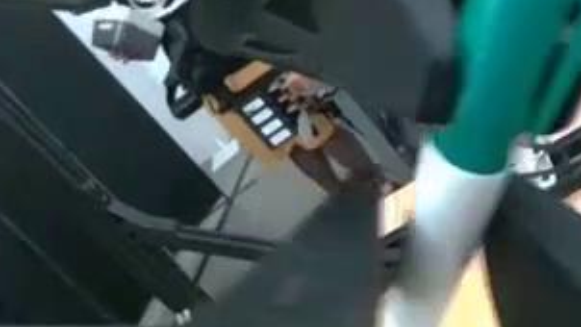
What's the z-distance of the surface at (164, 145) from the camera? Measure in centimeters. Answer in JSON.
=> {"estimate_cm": 388}
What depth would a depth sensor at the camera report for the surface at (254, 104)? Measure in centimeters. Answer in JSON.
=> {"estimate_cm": 194}
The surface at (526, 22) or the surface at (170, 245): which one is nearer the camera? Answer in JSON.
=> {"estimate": "surface at (526, 22)"}
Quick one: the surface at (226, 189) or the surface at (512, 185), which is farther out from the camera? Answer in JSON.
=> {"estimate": "surface at (226, 189)"}
